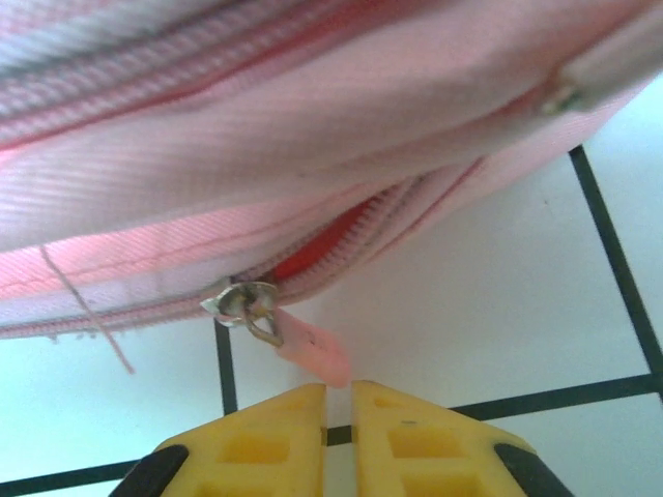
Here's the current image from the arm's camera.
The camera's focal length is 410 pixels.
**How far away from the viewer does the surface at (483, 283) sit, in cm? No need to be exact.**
approximately 10 centimeters

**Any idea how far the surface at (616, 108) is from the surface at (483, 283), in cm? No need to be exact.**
approximately 6 centimeters

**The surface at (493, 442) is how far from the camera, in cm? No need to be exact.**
approximately 6 centimeters

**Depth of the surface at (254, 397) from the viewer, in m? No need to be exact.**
approximately 0.10 meters

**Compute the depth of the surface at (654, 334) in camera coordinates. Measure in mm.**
approximately 92 millimeters

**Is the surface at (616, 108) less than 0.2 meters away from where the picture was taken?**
yep

